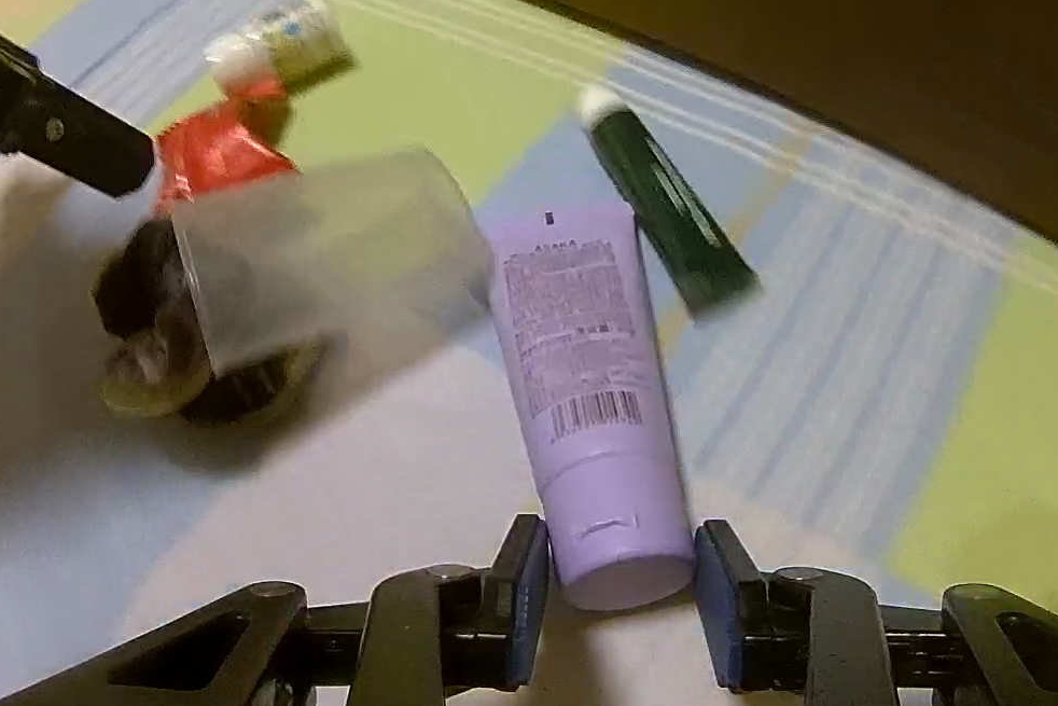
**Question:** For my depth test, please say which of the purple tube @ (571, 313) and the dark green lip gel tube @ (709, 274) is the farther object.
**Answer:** The dark green lip gel tube

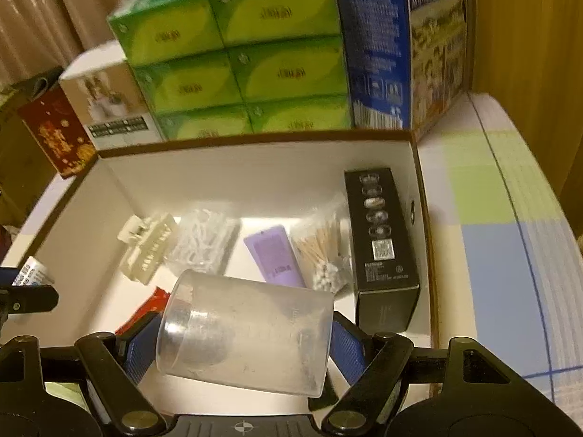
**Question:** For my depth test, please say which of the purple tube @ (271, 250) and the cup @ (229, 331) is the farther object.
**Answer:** The purple tube

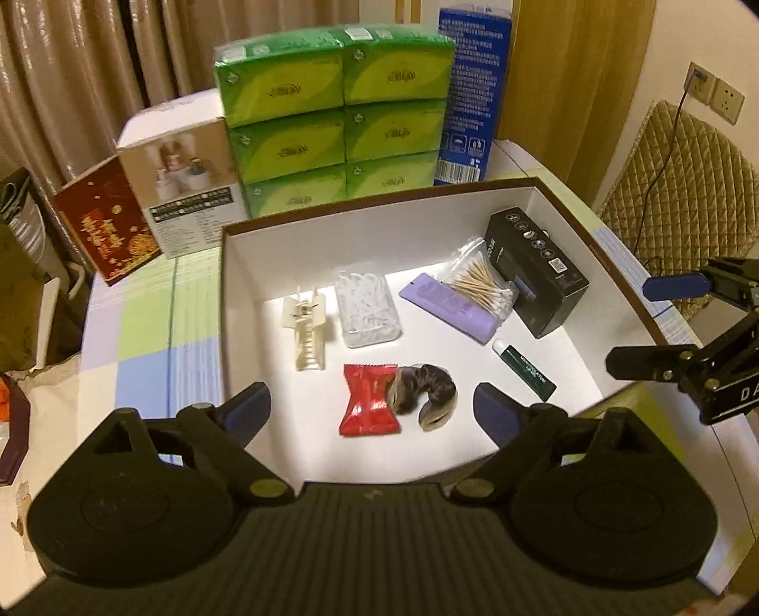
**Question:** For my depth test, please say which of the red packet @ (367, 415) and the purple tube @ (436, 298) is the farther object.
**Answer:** The purple tube

